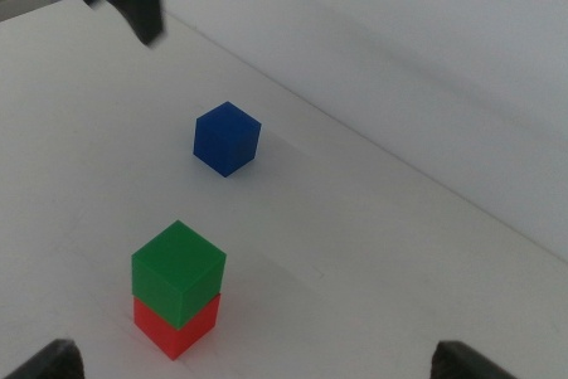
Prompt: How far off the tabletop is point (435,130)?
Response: 50 mm.

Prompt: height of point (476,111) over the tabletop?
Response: 96 mm.

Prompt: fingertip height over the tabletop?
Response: 339 mm.

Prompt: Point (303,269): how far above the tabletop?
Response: 0 mm.

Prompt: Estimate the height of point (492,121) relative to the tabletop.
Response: 96 mm.

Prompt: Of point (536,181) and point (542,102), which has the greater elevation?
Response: Point (542,102).

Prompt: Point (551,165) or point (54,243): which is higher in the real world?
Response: Point (551,165).

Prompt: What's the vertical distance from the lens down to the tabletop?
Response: 449 mm.

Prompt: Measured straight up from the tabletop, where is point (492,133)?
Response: 84 mm.

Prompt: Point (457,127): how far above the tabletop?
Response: 69 mm.

